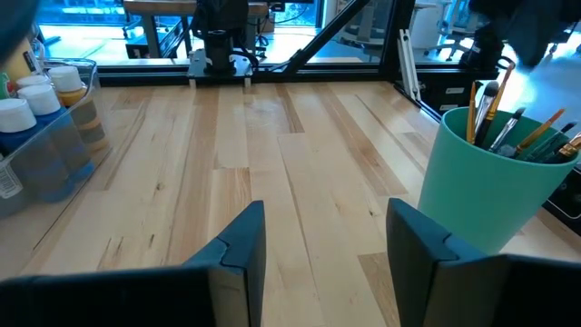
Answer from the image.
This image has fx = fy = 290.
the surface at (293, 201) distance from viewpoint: 317 mm
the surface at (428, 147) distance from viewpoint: 420 mm
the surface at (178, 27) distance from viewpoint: 2312 mm
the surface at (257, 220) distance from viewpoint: 90 mm
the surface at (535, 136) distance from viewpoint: 183 mm
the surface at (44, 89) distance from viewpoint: 281 mm
